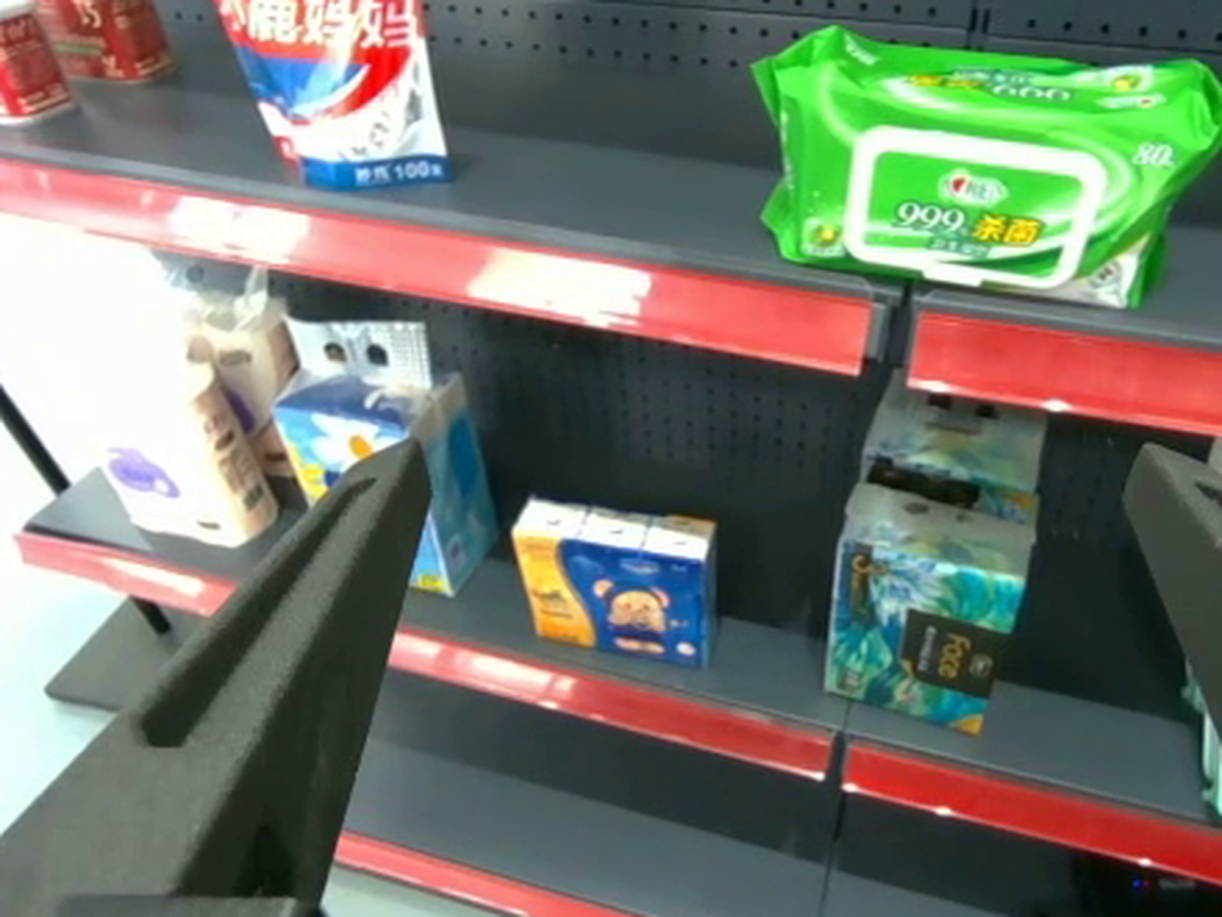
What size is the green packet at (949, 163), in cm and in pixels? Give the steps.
Physical size ≈ 18.9 cm
Edges: (782, 147), (1185, 187)
Size in the image = √((1185 − 782)² + (187 − 147)²) = 405 px
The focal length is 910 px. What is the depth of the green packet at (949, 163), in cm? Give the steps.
Depth = focal length × physical size / size in the image = 910 × 18.9 / 405 = 42.5 cm
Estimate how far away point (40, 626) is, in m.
1.356
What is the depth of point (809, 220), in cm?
47.2
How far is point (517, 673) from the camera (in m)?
0.772
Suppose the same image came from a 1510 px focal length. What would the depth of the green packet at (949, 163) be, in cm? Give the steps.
Depth = focal length × physical size / size in the image = 1510 × 18.9 / 405 = 70.5 cm
